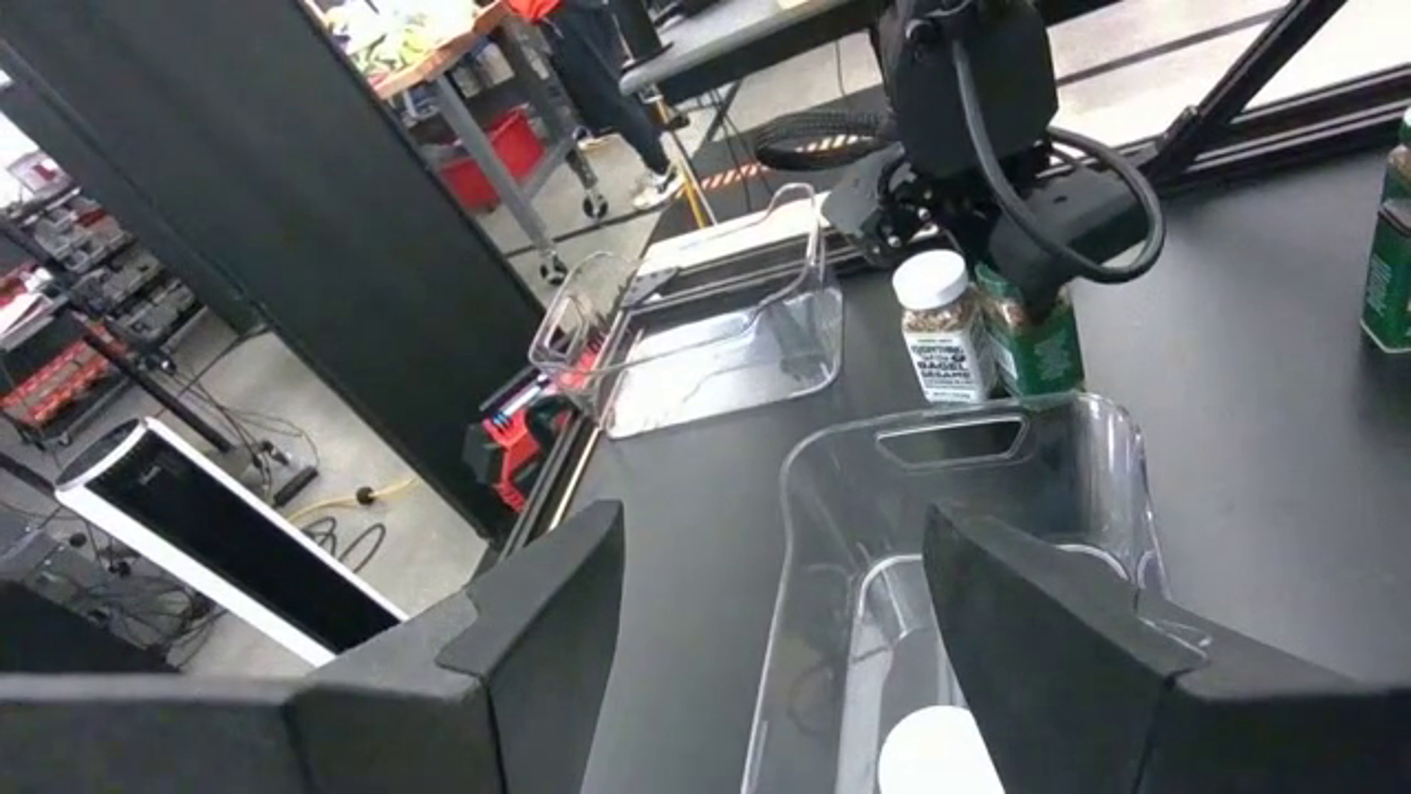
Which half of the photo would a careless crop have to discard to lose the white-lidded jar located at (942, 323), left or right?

right

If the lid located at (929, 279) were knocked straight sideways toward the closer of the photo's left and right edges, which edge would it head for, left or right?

right

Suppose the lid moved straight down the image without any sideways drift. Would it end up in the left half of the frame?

no

